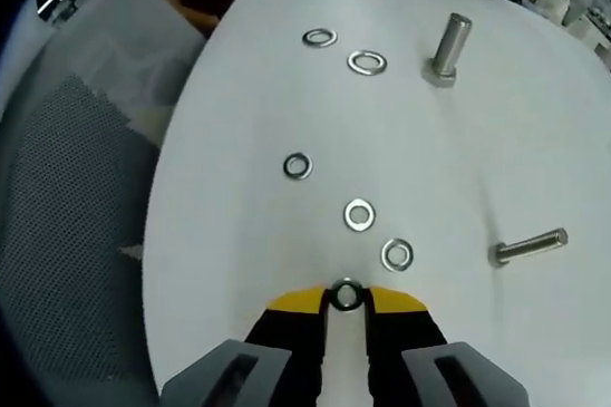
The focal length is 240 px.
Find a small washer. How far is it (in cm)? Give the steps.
Location: (356, 204)
Opposite edges: (346, 206), (372, 224)
Size in pixels = sqrt((372 - 346)^2 + (224 - 206)^2) = 32 px
True size ≈ 1.9 cm
Distance from the camera = focal length * true size / size in pixels = 240 * 1.9 / 32 = 14.2 cm
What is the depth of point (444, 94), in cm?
17.9
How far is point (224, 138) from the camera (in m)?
0.164
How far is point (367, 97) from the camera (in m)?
0.176
